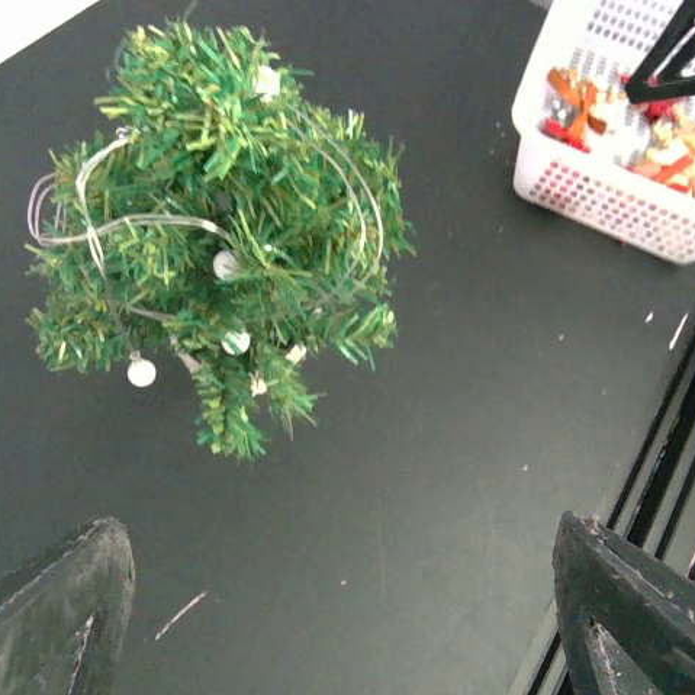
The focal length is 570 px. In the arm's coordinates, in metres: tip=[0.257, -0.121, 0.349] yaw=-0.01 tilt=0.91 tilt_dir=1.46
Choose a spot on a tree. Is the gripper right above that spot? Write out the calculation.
Tree: at (227, 235)
Going straight down, the gripper lands at: (289, 613)
Offset right in the image: about -0.041 m
Offset up in the image: about 0.147 m
Image right, in the arm's axes = (cos(yaw), sin(yaw)) = (cos(-0.01), sin(-0.01)) = (1.000, -0.010)
Image up, in the arm's axes = (-sin(yaw), cos(yaw)) = (0.010, 1.000)
Move = offset right * image right + offset up * image up = -0.041 * (1.000, -0.010) + 0.147 * (0.010, 1.000) = (-0.040, 0.147) m
Target = tip + move = (0.257, -0.121) + (-0.040, 0.147) = (0.217, 0.026) m
Length of the move = sqrt((-0.040)^2 + 0.147^2) = 0.152 m
Lined up (within 0.02 m)? 0.152 >= 0.02, so no
